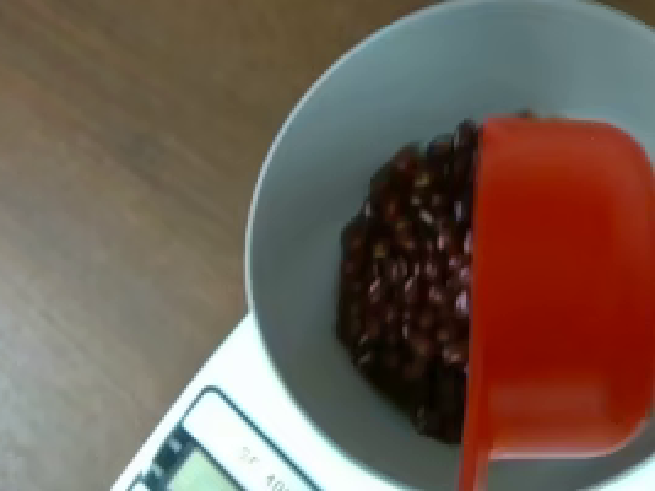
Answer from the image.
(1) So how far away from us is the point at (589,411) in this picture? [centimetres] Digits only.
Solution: 12.2
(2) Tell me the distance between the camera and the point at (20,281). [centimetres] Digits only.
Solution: 32.8
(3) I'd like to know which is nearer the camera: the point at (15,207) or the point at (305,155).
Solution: point at (305,155)
